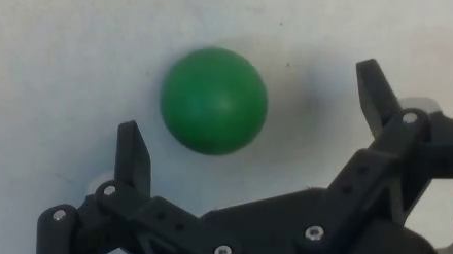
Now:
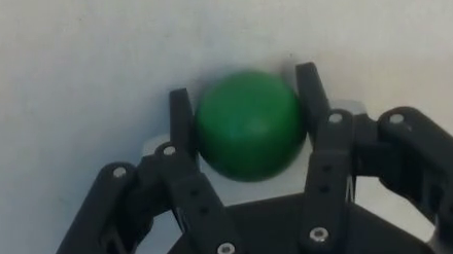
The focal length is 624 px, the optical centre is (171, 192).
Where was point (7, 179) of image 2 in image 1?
[4, 155]
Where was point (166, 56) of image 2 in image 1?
[156, 27]
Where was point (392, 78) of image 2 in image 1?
[384, 50]
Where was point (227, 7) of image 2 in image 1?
out of view
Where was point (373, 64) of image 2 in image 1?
[364, 35]
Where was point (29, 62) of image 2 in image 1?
[22, 34]
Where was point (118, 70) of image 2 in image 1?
[110, 42]
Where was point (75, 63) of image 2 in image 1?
[67, 35]
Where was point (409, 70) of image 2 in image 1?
[400, 41]
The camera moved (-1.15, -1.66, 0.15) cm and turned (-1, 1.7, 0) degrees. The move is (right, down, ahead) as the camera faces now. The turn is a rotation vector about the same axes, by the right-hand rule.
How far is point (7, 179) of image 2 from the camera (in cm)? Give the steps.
In image 1: (4, 155)
Lens distortion: small
Corrected for the turn = (4, 155) rotated by (1, -1.7, 0) degrees = (-16, 144)
Shift in y = 144 - 179 = -35 px
Pixels from centre = 144 - 192 = -48 px
Depth = (focal length * move down - pixels from centre * move ahead) / shift = (624 * (-1.66) - (-48) * 0.15) / (-35) = (-1035.84 - (-7.2)) / (-35) = -1028.64 / (-35) = 29.4 cm
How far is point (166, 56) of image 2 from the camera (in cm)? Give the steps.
In image 1: (156, 27)
Lens distortion: small
Corrected for the turn = (156, 27) rotated by (1, -1.7, 0) degrees = (137, 15)
Shift in y = 15 - 56 = -41 px
Pixels from centre = 15 - 192 = -177 px
Depth = (focal length * move down - pixels from centre * move ahead) / shift = (624 * (-1.66) - (-177) * 0.15) / (-41) = (-1035.84 - (-26.55)) / (-41) = -1009.29 / (-41) = 24.6 cm
